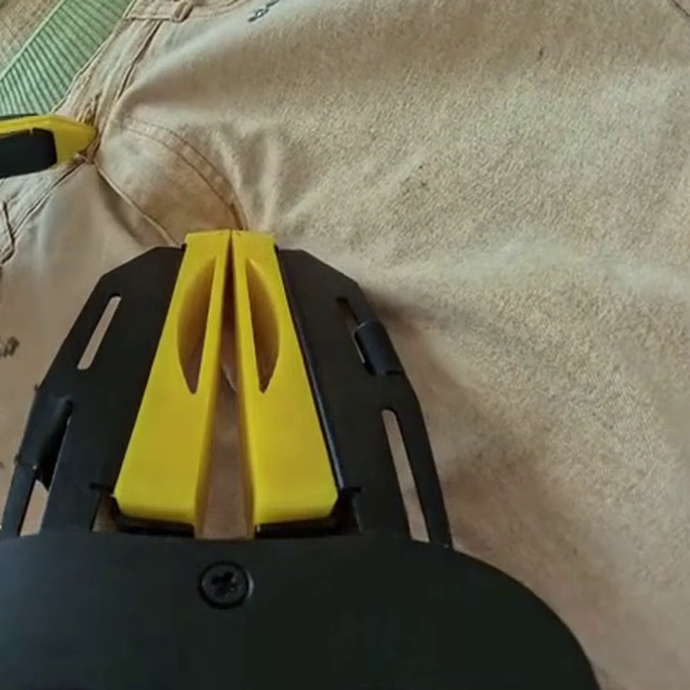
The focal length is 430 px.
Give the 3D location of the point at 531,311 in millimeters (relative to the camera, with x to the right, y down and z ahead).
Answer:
(55, -8, 125)

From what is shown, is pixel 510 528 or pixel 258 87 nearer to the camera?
pixel 510 528

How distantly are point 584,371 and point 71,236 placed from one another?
243 millimetres

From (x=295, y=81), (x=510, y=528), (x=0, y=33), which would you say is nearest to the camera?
(x=510, y=528)

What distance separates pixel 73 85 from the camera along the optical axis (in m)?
0.240

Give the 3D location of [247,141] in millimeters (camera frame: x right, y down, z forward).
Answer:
(-40, -87, 169)

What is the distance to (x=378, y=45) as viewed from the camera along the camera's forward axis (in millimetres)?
150

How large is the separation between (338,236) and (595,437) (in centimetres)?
10.4

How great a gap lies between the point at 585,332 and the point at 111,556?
124 mm

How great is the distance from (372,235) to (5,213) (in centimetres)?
26.7

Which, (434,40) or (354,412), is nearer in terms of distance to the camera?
(354,412)

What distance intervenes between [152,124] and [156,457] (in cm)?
19.6

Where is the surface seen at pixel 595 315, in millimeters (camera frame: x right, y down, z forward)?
(73, -5, 118)

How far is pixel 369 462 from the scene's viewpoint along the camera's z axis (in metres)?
0.075

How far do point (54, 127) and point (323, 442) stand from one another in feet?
0.744

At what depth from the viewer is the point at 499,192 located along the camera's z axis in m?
0.133

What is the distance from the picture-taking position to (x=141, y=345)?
0.258ft

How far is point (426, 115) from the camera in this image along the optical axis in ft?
0.470

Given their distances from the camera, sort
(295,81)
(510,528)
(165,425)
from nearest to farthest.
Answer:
(165,425), (510,528), (295,81)

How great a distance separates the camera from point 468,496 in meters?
0.123

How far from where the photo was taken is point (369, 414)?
8.1cm

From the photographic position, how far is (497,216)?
0.133 metres

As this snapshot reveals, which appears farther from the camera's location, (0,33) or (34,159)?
(0,33)
